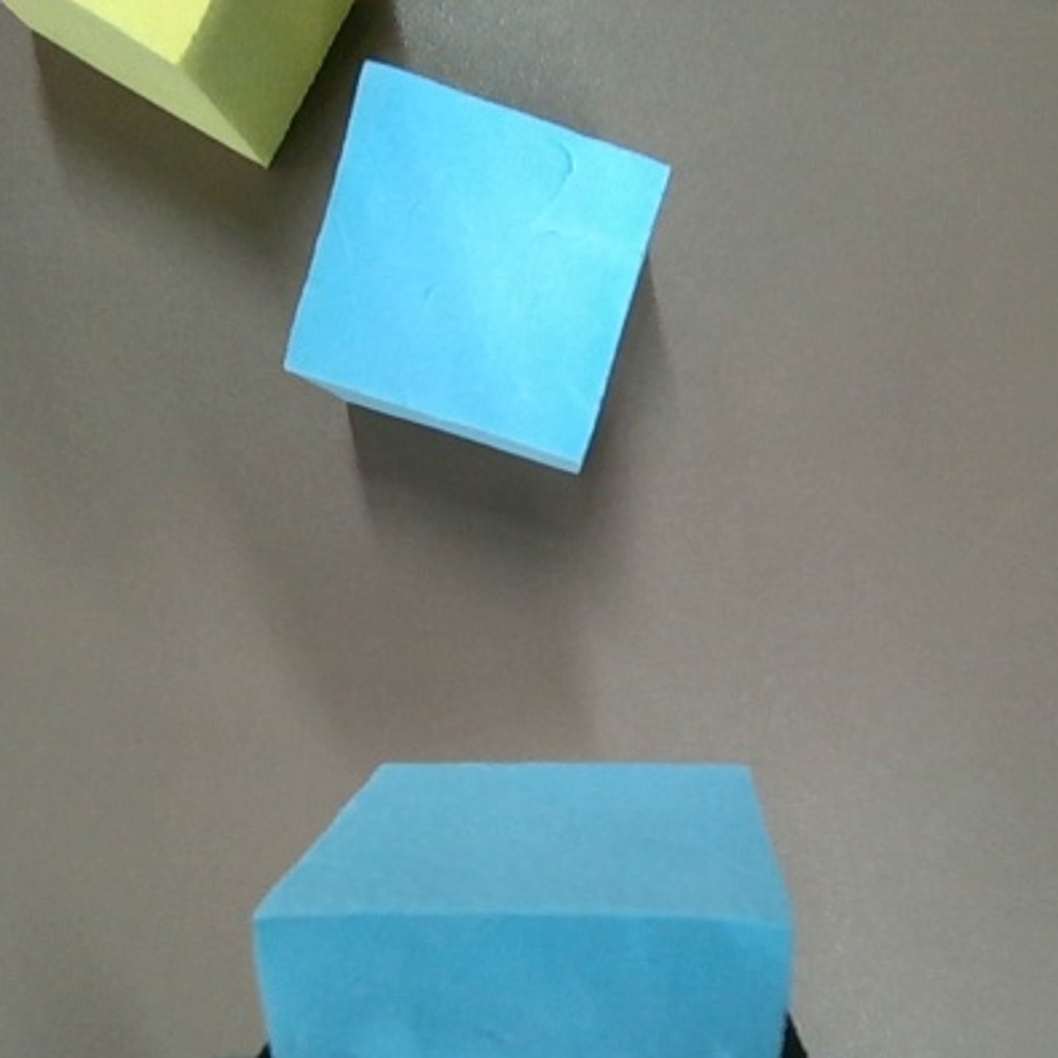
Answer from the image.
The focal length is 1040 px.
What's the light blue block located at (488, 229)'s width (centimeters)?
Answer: roughly 6.0cm
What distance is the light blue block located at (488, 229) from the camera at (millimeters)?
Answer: Approximately 197mm.
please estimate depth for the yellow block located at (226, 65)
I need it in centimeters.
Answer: Its depth is about 20.5cm.
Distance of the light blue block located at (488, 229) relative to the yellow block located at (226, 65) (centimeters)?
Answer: Around 6.5cm, point to point.
